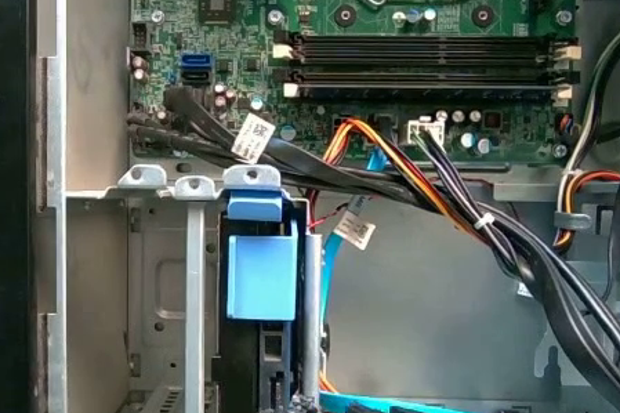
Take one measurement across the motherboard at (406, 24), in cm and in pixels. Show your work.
Physical size ≈ 24.2 cm
Edge pixels: (131, 24), (575, 24)
Apparent size = 575 - 131 = 444 px
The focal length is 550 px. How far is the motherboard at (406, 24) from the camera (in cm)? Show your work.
Distance from the camera = focal length × physical size / apparent size = 550 × 24.2 / 444 = 30.0 cm
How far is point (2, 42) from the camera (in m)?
0.153
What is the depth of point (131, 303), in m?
0.327
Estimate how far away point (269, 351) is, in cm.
17.6
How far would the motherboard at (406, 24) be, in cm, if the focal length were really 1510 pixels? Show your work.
Distance from the camera = focal length × physical size / apparent size = 1510 × 24.2 / 444 = 82.3 cm
